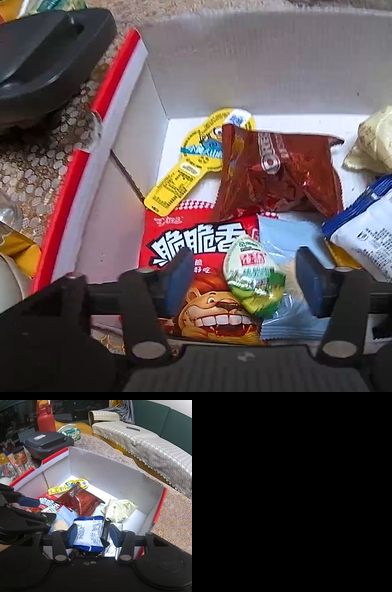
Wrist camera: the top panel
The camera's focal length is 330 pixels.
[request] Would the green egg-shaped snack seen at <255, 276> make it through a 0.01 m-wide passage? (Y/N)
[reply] N
